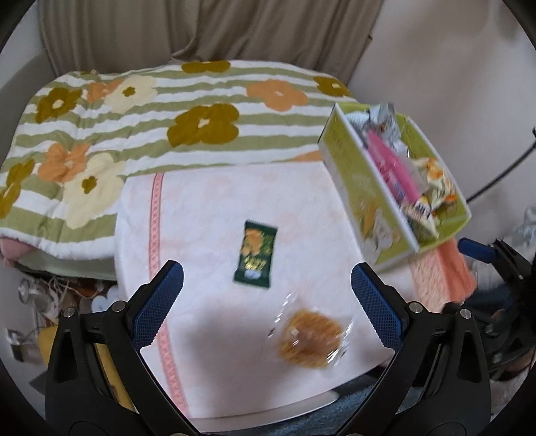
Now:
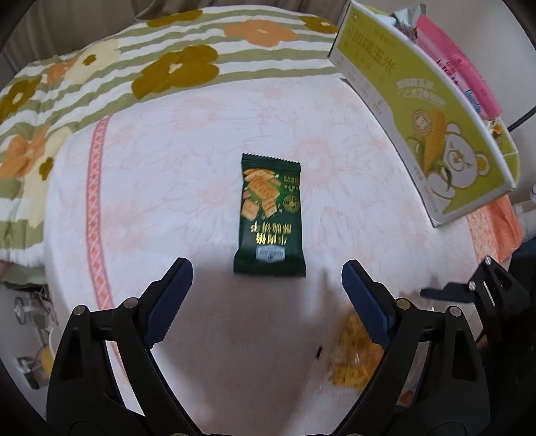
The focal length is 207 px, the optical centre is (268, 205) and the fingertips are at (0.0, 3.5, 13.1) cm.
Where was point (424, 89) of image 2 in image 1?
[365, 184]
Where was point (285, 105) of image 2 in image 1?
[276, 188]
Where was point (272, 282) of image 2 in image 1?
[251, 288]
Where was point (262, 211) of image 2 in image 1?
[251, 252]
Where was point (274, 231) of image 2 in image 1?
[255, 263]
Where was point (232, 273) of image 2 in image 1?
[232, 280]
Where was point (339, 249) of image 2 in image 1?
[291, 277]
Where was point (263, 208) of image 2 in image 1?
[252, 251]
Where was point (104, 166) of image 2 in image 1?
[162, 211]
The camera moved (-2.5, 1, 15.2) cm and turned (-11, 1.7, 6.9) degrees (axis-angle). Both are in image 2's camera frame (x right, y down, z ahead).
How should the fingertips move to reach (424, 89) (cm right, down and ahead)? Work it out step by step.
Same point in image 1: (365, 184)
Lens distortion: too large to triangulate
Depth ≈ 14.4 cm
Right of the camera ≈ 16.5 cm
Down from the camera ≈ -12.2 cm
From the fingertips = (right, down, depth) − fingertips = (16.5, -12.2, 14.4) − (0.0, 3.5, 13.1) = (16.5, -15.7, 1.3) cm
Would the fingertips close on that exact spot? no
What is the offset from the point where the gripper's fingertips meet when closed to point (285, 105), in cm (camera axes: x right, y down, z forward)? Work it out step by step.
Same point in image 1: (276, 188)
Lens distortion: too large to triangulate
Depth ≈ 21.7 cm
Right of the camera ≈ 2.0 cm
Down from the camera ≈ -11.5 cm
From the fingertips = (right, down, depth) − fingertips = (2.0, -11.5, 21.7) − (0.0, 3.5, 13.1) = (2.0, -15.0, 8.6) cm
Would the fingertips close on that exact spot? no
